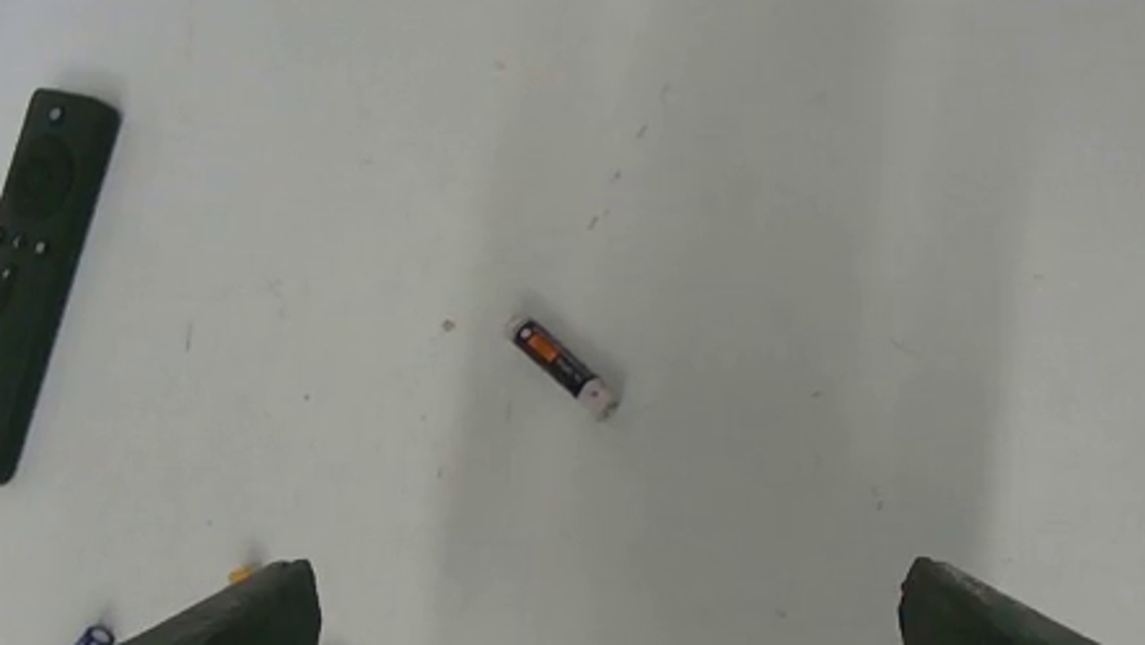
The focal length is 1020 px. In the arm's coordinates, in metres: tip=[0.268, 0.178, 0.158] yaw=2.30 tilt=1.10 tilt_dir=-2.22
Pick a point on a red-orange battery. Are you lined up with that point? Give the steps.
Red-orange battery: at (527, 332)
Going straight down, the gripper lands at: (799, 608)
Error right in the image ≈ -0.077 m
Error up in the image ≈ 0.083 m
Image right, in the arm's axes = (cos(yaw), sin(yaw)) = (cos(2.30), sin(2.30)) = (-0.666, 0.746)
Image up, in the arm's axes = (-sin(yaw), cos(yaw)) = (-0.746, -0.666)
Move = error right × image right + error up × image up = -0.077 × (-0.666, 0.746) + 0.083 × (-0.746, -0.666) = (-0.011, -0.113) m
Goal = tip + move = (0.268, 0.178) + (-0.011, -0.113) = (0.257, 0.065) m
Distance to move = √((-0.011)² + (-0.113)²) = 0.114 m
Lined up (within 0.02 m)? 0.114 ≥ 0.02, so no
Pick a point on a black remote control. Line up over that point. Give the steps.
Black remote control: at (1, 356)
Going straight down, the gripper lands at: (799, 608)
Error right in the image ≈ -0.291 m
Error up in the image ≈ 0.098 m
Image right, in the arm's axes = (cos(yaw), sin(yaw)) = (cos(2.30), sin(2.30)) = (-0.666, 0.746)
Image up, in the arm's axes = (-sin(yaw), cos(yaw)) = (-0.746, -0.666)
Move = error right × image right + error up × image up = -0.291 × (-0.666, 0.746) + 0.098 × (-0.746, -0.666) = (0.121, -0.282) m
Goal = tip + move = (0.268, 0.178) + (0.121, -0.282) = (0.389, -0.104) m
Distance to move = √(0.121² + (-0.282)²) = 0.307 m
Lined up to begin with (within 0.02 m)? 0.307 ≥ 0.02, so no
